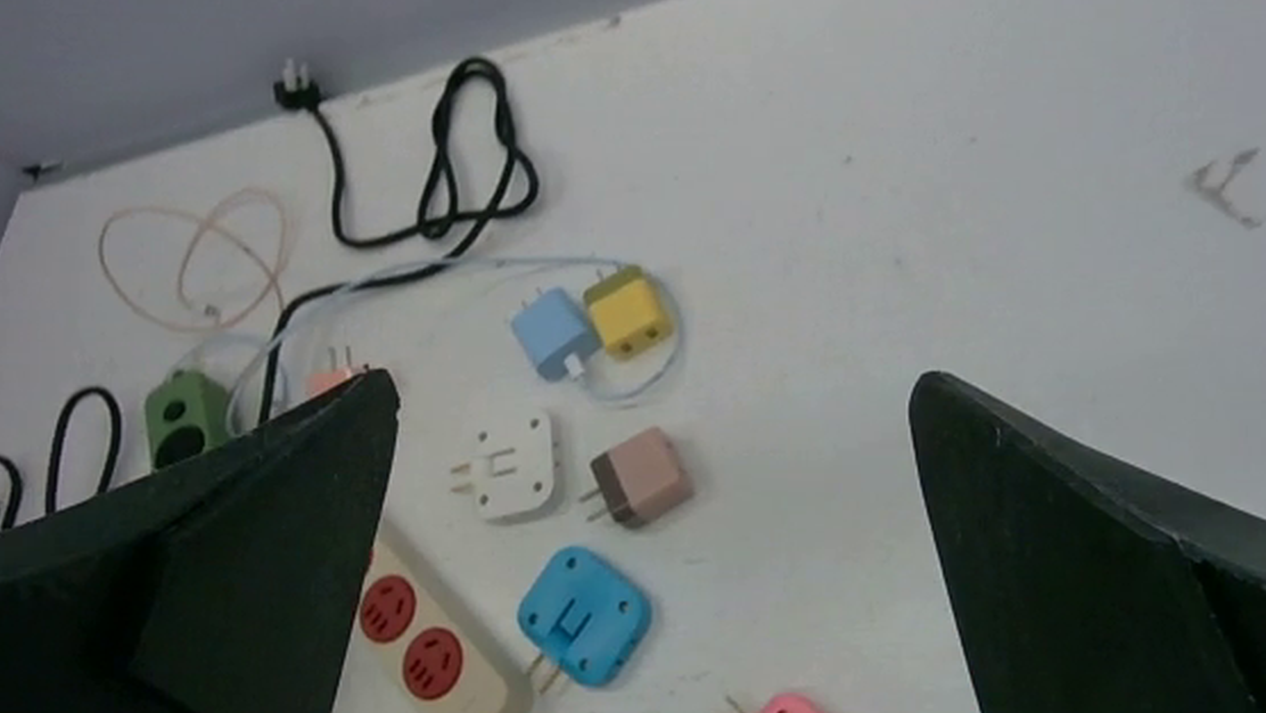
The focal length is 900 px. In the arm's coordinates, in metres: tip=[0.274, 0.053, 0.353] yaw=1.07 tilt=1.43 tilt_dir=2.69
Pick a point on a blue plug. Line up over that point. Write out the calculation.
Blue plug: pixel (554, 331)
Spot straight below the gripper: (916, 670)
Error right in the picture: about -0.186 m
Error up in the picture: about 0.199 m
Picture right, in the arm's axes = (cos(yaw), sin(yaw)) = (cos(1.07), sin(1.07)) = (0.480, 0.877)
Picture up, in the arm's axes = (-sin(yaw), cos(yaw)) = (-0.877, 0.480)
Move = error right * picture right + error up * picture up = -0.186 * (0.480, 0.877) + 0.199 * (-0.877, 0.480) = (-0.264, -0.068) m
New position = tip + move = (0.274, 0.053) + (-0.264, -0.068) = (0.010, -0.015) m
Distance to move = sqrt((-0.264)^2 + (-0.068)^2) = 0.273 m
Already lined up (within 0.02 m)? 0.273 >= 0.02, so no
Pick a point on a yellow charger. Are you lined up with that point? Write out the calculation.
Yellow charger: pixel (629, 317)
Spot straight below the gripper: (916, 670)
Error right in the picture: about -0.137 m
Error up in the picture: about 0.200 m
Picture right, in the arm's axes = (cos(yaw), sin(yaw)) = (cos(1.07), sin(1.07)) = (0.480, 0.877)
Picture up, in the arm's axes = (-sin(yaw), cos(yaw)) = (-0.877, 0.480)
Move = error right * picture right + error up * picture up = -0.137 * (0.480, 0.877) + 0.200 * (-0.877, 0.480) = (-0.241, -0.024) m
New position = tip + move = (0.274, 0.053) + (-0.241, -0.024) = (0.033, 0.029) m
Distance to move = sqrt((-0.241)^2 + (-0.024)^2) = 0.242 m
Lined up (within 0.02 m)? 0.242 >= 0.02, so no
